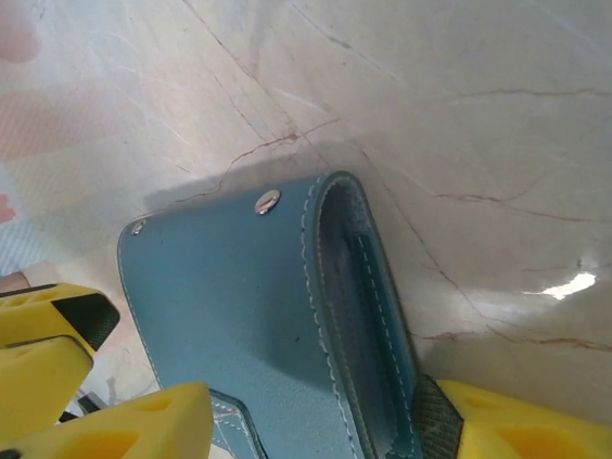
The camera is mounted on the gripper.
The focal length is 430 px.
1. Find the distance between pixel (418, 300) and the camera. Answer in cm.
9 cm
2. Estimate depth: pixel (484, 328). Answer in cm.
8 cm
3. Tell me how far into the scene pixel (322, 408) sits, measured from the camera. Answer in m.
0.09 m
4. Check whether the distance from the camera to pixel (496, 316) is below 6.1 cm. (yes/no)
No
